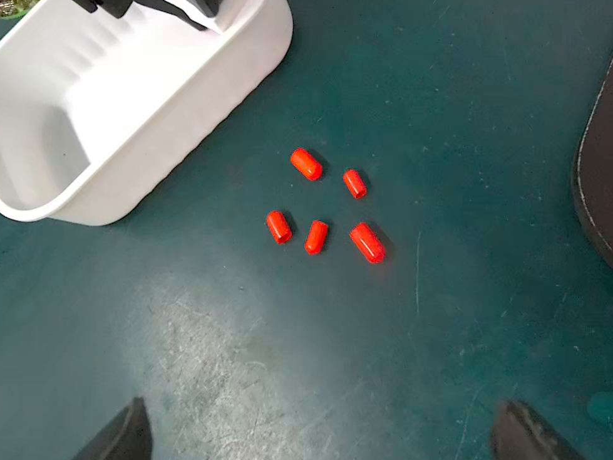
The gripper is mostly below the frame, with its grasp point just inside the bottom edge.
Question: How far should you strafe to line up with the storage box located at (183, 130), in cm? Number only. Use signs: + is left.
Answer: 9.6

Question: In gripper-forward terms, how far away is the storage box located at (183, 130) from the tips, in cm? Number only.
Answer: 22.9

